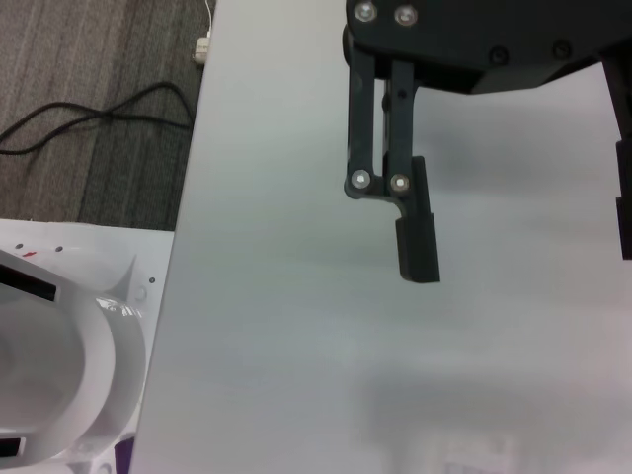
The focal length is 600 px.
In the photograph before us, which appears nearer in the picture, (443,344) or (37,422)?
(443,344)

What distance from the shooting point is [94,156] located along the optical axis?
115.0cm

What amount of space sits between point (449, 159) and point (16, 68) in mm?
1239

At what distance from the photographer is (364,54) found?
0.151m

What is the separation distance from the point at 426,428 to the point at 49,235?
734mm

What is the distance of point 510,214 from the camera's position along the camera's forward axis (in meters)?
0.240

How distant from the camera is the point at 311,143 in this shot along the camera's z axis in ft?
0.849

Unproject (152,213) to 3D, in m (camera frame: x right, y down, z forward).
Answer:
(-0.313, -0.045, 1.104)

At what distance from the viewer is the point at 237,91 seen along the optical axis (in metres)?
0.271

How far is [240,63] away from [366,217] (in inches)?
3.75

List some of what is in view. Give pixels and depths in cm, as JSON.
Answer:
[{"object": "white table", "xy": [276, 295], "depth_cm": 24.1}]

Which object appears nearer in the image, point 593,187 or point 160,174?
point 593,187

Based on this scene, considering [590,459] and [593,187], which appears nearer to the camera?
[590,459]

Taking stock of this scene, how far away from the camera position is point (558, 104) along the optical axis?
0.251 meters

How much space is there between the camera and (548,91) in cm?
25.3

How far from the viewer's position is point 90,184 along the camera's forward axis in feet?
3.728

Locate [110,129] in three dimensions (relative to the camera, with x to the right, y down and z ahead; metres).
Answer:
(-0.410, -0.209, 1.160)

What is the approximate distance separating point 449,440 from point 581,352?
5.8 centimetres
